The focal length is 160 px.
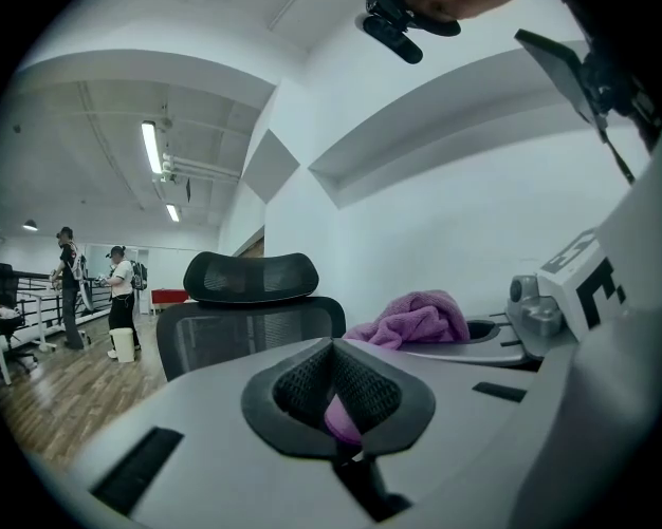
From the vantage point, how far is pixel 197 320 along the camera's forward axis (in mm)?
337

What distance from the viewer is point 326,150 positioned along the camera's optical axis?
1.607 feet

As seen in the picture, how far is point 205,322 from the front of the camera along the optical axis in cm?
34.8

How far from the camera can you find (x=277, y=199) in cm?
72.9

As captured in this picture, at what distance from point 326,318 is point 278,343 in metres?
0.171

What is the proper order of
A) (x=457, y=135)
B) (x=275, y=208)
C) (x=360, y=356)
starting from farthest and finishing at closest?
1. (x=275, y=208)
2. (x=457, y=135)
3. (x=360, y=356)

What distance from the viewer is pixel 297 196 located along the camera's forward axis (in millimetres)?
570

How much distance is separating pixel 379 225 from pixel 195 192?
4.196m

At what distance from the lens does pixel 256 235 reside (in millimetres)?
1258

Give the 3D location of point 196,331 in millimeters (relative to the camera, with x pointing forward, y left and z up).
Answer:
(324, 352, -177)

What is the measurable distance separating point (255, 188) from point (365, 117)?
669mm

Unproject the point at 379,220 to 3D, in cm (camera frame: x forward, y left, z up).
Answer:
(52.8, -16.8, 15.5)

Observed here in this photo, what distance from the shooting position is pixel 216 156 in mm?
2061

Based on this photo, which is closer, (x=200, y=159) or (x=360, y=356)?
(x=360, y=356)

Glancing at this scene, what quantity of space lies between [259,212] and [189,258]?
14.230 ft

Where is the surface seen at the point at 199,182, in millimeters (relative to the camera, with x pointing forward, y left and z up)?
(2451, 2686, 1678)

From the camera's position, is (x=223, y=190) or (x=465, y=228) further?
(x=223, y=190)

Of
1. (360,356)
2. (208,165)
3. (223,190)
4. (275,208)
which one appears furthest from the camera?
(223,190)

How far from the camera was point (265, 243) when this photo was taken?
819mm

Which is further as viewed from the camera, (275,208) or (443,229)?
(275,208)

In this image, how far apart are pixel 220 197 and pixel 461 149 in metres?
4.192

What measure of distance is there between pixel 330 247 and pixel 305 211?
17.6cm

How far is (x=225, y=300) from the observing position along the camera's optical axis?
1.239ft
